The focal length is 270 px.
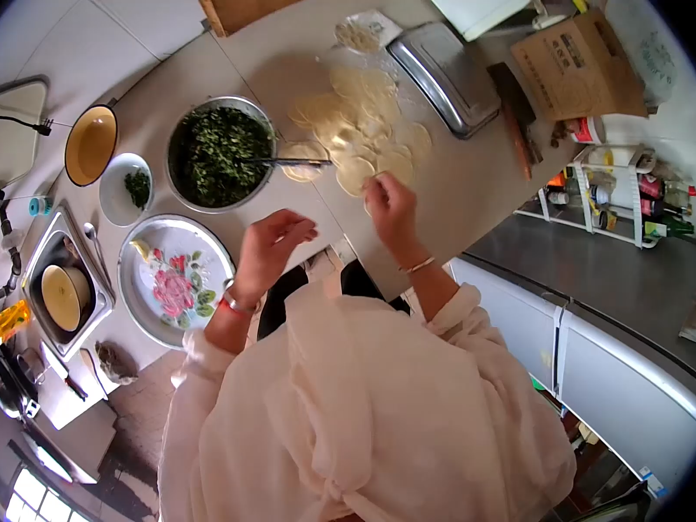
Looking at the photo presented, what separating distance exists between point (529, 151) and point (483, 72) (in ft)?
0.804

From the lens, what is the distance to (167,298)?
1.652 ft

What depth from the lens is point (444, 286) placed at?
39.3 cm

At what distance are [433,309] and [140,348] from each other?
0.703 meters

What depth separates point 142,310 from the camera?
1.660 feet

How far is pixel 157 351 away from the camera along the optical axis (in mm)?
528

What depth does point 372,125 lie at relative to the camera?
50.4 cm

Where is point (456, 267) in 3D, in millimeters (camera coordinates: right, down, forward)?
(513, 31, 1189)

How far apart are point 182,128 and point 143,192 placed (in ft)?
0.517

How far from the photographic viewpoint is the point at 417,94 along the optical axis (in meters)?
0.501

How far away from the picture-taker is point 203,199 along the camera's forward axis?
430mm

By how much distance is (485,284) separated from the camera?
3.124 ft

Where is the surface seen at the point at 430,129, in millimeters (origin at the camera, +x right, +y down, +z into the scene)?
(187, -293, 528)

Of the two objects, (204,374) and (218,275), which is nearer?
(204,374)

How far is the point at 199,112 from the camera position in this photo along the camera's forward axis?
395 mm

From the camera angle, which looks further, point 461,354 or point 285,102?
point 285,102

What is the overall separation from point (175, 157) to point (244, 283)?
31.9 centimetres

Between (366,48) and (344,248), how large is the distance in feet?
1.532

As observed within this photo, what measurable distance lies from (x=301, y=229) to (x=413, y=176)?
32.6 centimetres

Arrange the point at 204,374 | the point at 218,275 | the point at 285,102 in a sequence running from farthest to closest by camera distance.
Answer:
1. the point at 218,275
2. the point at 285,102
3. the point at 204,374

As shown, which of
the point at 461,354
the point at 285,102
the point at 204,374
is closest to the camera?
the point at 461,354

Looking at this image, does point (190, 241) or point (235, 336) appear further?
point (190, 241)

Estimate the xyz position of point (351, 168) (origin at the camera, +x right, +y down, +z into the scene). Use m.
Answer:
(0.009, -0.187, 0.517)
